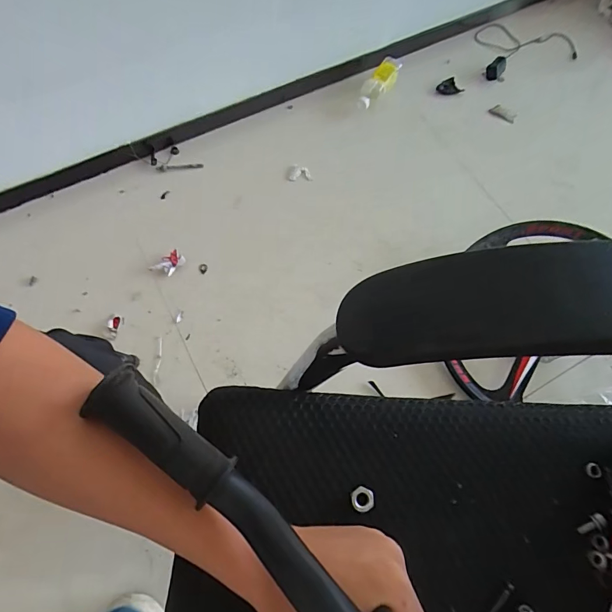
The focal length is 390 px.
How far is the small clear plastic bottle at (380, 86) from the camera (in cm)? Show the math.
Endpoints: (400, 61), (359, 102)
Physical size ≈ 15.8 cm
Apparent size = √((400 - 359)² + (102 - 61)²) = 58 px
Distance = focal length × physical size / apparent size = 390 × 15.8 / 58 = 106.2 cm
